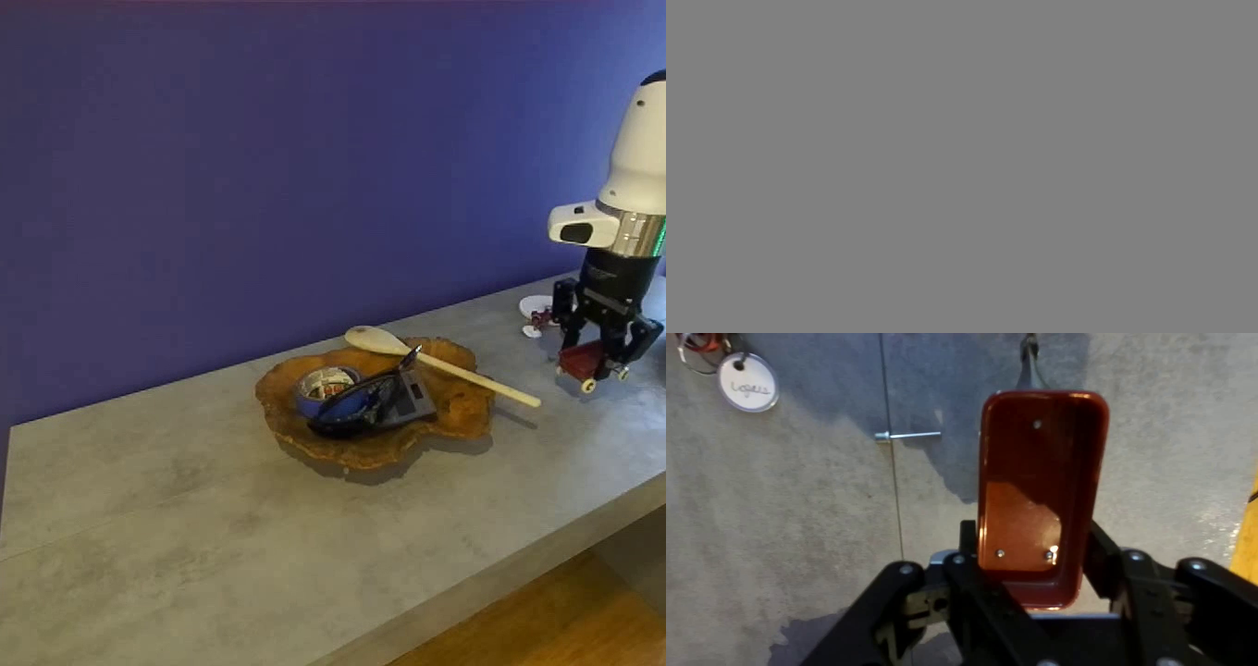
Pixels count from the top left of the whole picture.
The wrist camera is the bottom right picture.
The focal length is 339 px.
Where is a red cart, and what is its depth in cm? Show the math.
Pixel: (1042, 482)
Edges: (978, 493), (1095, 503)
Size in the image = √((1095 − 978)² + (503 − 493)²) = 117 px
Physical size ≈ 4.8 cm
Depth = focal length × physical size ÷ size in the image = 339 × 4.8 ÷ 117 = 13.9 cm
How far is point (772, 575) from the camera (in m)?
0.24
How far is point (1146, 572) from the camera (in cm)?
10.9
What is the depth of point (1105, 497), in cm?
21.5
